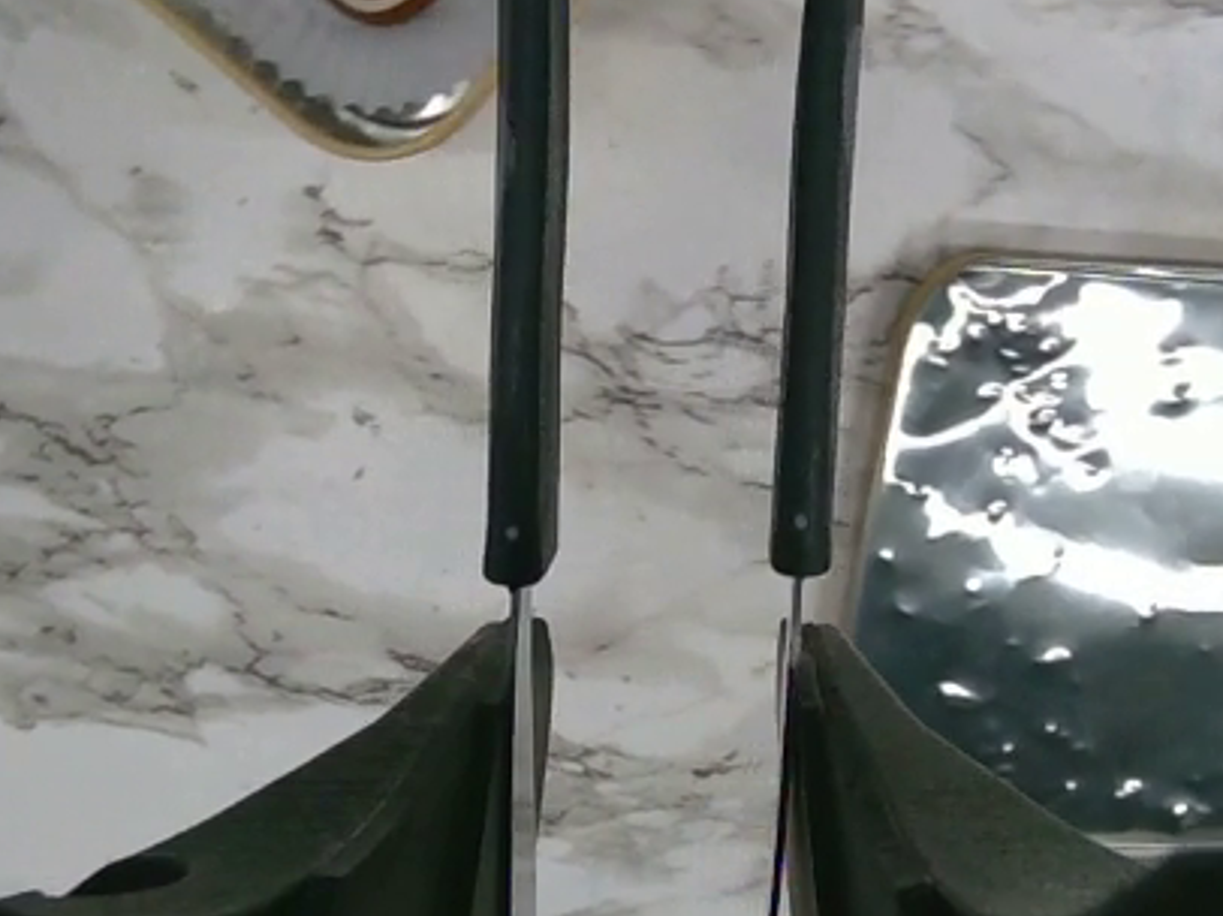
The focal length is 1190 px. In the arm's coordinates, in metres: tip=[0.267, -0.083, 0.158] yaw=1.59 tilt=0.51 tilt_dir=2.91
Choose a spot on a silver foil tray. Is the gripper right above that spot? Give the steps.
Silver foil tray: at (1197, 513)
Going straight down, the gripper lands at: (603, 348)
Error right in the picture ≈ 0.159 m
Error up in the picture ≈ -0.050 m
Picture right, in the arm's axes = (cos(yaw), sin(yaw)) = (cos(1.59), sin(1.59)) = (-0.019, 1.000)
Picture up, in the arm's axes = (-sin(yaw), cos(yaw)) = (-1.000, -0.019)
Move = error right × picture right + error up × picture up = 0.159 × (-0.019, 1.000) + (-0.050) × (-1.000, -0.019) = (0.047, 0.160) m
Goal = tip + move = (0.267, -0.083) + (0.047, 0.160) = (0.314, 0.077) m
Length of the move = √(0.047² + 0.160²) = 0.167 m
Lined up (within 0.02 m)? 0.167 ≥ 0.02, so no
